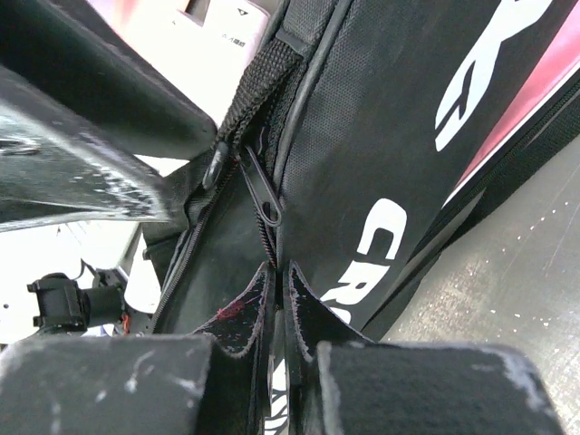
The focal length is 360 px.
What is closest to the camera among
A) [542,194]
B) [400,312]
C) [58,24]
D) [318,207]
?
[58,24]

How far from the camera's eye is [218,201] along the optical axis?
0.13 m

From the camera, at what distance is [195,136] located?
113 mm

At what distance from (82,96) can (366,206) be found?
12.1cm

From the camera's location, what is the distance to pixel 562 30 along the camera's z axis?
0.723 ft

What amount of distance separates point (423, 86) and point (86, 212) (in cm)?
13.8

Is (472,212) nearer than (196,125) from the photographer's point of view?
No

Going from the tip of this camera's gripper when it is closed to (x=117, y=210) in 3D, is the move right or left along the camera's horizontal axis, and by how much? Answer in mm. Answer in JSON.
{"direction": "left", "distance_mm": 47}

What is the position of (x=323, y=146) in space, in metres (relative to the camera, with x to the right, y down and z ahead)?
(0.012, -0.026, 0.125)

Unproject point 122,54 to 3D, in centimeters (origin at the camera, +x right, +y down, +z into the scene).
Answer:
(-4.6, -4.6, 9.7)

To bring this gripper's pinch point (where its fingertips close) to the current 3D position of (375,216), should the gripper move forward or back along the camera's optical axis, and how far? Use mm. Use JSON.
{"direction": "forward", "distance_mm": 29}

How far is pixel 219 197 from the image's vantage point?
13.1cm

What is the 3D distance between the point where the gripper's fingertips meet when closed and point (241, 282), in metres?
0.02

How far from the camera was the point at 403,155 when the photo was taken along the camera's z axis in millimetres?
169

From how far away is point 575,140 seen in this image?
0.24 metres

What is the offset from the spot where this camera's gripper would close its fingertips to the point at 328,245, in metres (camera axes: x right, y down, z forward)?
(0.021, -0.009, 0.012)

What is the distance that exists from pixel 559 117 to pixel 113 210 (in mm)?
274

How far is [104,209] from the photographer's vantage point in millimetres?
105

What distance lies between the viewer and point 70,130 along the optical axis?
83mm

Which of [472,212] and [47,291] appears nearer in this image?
[472,212]

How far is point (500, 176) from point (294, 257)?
0.20 metres

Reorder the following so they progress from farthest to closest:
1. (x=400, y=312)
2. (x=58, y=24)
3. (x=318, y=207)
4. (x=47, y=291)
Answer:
(x=47, y=291)
(x=400, y=312)
(x=318, y=207)
(x=58, y=24)

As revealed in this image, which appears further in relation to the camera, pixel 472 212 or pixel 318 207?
pixel 472 212

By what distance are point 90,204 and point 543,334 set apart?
0.29 m

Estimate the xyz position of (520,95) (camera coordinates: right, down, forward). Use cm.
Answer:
(15.6, -8.5, 23.8)

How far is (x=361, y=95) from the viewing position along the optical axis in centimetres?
12.5

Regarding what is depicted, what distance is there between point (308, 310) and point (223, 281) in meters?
0.07
